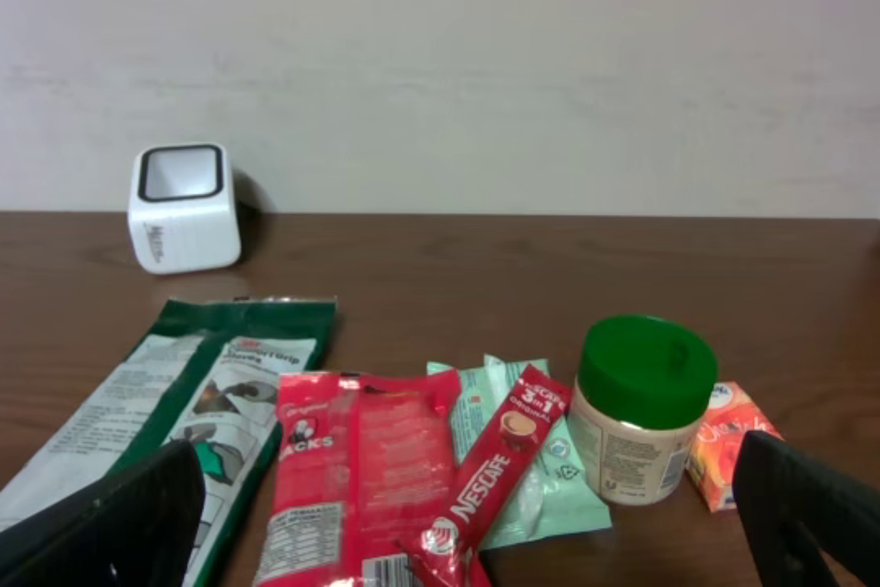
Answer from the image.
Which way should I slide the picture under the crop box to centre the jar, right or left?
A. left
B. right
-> A. left
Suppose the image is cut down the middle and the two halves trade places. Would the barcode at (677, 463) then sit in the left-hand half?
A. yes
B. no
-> A. yes
